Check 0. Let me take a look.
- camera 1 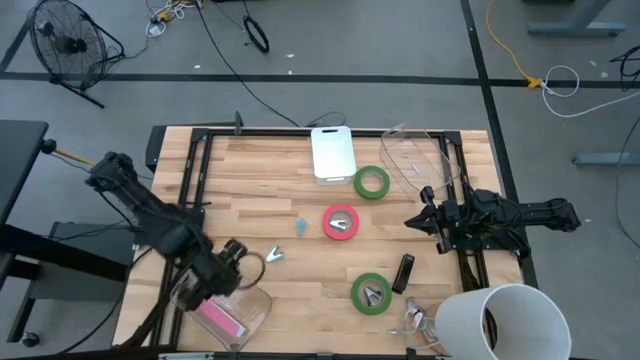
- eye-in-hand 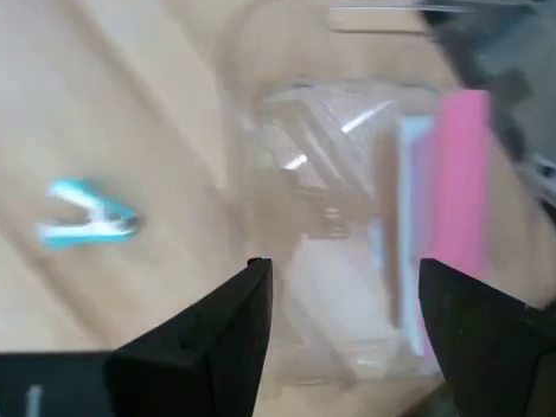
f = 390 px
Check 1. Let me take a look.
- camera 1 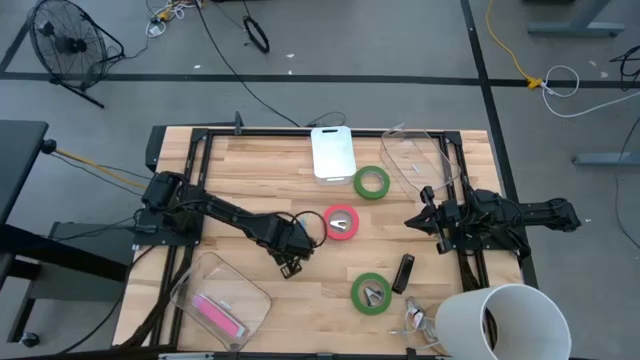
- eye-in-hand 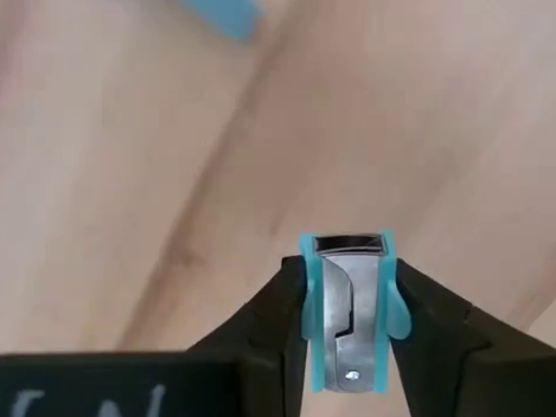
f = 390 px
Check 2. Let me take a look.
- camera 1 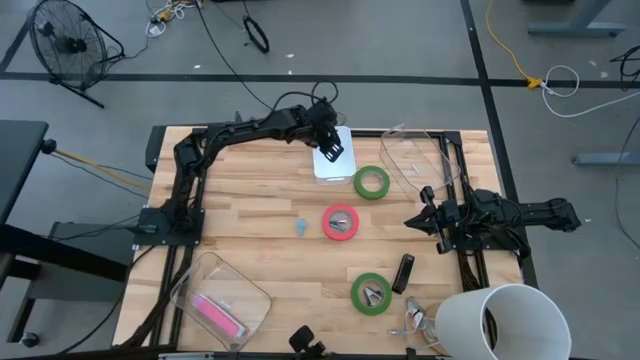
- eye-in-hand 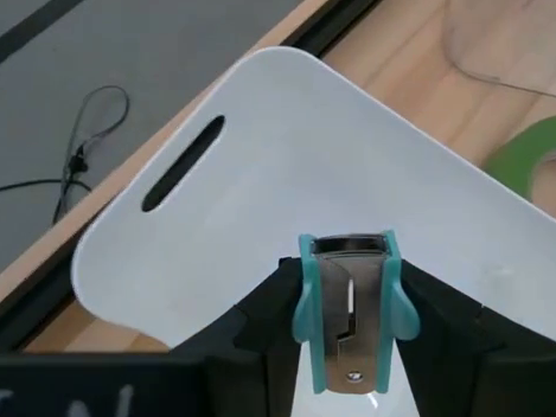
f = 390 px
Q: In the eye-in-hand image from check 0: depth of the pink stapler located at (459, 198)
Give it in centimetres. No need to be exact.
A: The picture puts the pink stapler located at (459, 198) at a depth of 21 cm.
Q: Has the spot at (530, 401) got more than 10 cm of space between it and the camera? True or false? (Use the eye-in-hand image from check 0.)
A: False.
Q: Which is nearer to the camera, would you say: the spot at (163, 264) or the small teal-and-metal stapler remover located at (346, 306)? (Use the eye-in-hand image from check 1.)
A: Between the small teal-and-metal stapler remover located at (346, 306) and the spot at (163, 264), the nearer to the camera turns out to be the small teal-and-metal stapler remover located at (346, 306).
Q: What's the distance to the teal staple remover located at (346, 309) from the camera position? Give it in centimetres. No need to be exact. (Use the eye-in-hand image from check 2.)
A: In camera coordinates, the teal staple remover located at (346, 309) has a depth of 9 cm.
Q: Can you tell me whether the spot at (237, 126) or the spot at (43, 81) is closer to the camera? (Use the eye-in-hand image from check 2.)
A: Depth-wise, of the spot at (237, 126) and the spot at (43, 81), the nearer is the spot at (237, 126).
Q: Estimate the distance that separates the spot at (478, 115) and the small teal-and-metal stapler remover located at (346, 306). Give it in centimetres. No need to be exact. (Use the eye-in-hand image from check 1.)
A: distance from the spot at (478, 115) to the small teal-and-metal stapler remover located at (346, 306) is roughly 8 cm
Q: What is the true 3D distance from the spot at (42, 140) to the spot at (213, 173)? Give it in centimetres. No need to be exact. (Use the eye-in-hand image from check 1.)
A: Straight-line distance, the spot at (42, 140) to the spot at (213, 173): 6 cm.
